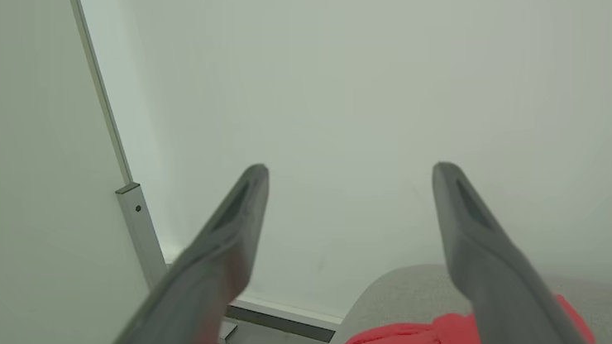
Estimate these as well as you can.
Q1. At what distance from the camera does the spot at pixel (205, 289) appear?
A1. 3.0 in

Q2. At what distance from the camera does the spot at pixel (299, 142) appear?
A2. 27.6 in

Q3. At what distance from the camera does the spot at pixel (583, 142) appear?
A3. 19.3 in

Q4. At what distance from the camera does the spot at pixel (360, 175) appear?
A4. 26.2 in

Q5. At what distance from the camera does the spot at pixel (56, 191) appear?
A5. 28.9 in

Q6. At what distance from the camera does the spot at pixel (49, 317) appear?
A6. 29.3 in

